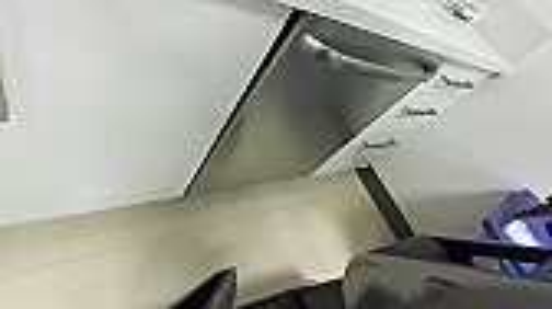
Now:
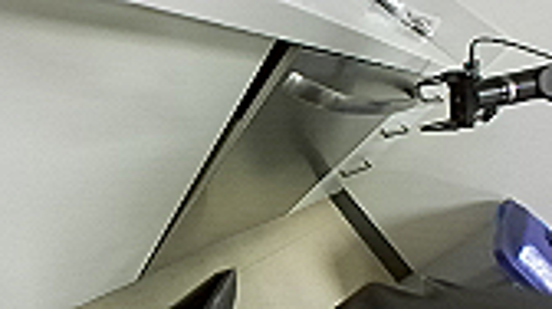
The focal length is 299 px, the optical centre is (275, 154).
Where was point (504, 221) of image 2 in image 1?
[507, 204]
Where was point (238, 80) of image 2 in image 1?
[264, 36]
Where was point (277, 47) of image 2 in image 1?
[294, 13]
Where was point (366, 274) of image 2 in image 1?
[377, 242]
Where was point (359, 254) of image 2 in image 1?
[375, 225]
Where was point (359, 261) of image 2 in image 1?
[373, 230]
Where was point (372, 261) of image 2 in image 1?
[386, 233]
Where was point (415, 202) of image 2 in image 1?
[435, 183]
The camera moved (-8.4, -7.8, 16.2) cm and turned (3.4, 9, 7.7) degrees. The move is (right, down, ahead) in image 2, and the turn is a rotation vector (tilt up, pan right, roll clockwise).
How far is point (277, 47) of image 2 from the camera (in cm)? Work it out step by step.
In image 1: (294, 13)
Lens distortion: small
Without the rotation = (294, 13) rotated by (-3.4, -9, -7.7) degrees = (230, 35)
Shift in x = 230 - 277 = -47 px
Pixels from centre = 230 - 275 = -45 px
Depth = (focal length × move right - pixels from centre × move ahead) / shift = (299 × (-8.4) - (-45) × 16.2) / (-47) = (-2511.6 - (-729)) / (-47) = -1782.6 / (-47) = 37.9 cm
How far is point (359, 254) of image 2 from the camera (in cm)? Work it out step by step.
In image 1: (375, 225)
Lens distortion: small
Without the rotation = (375, 225) rotated by (-3.4, -9, -7.7) degrees = (336, 230)
Shift in y = 230 - 254 = -24 px
Pixels from centre = 230 - 154 = 76 px
Depth = (focal length × move down - pixels from centre × move ahead) / shift = (299 × (-7.8) - 76 × 16.2) / (-24) = (-2332.2 - 1231.2) / (-24) = -3563.4 / (-24) = 148.5 cm
